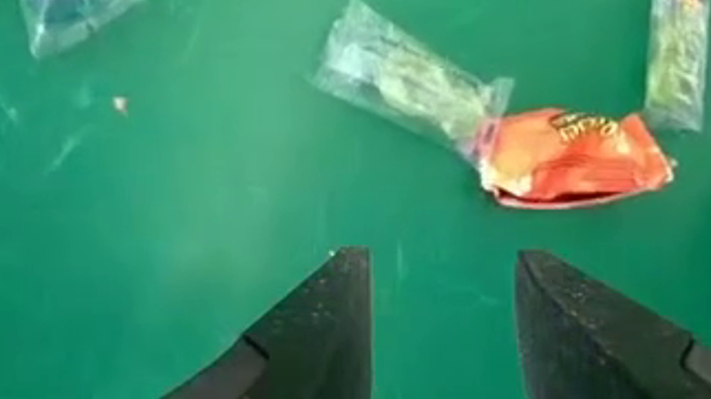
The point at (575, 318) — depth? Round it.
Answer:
8 cm or so.
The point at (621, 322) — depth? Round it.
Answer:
8 cm or so.
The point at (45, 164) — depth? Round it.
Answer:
23 cm or so.
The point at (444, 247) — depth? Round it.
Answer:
27 cm or so.
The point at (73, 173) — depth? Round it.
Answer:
23 cm or so.
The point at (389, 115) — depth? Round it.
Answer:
27 cm or so.
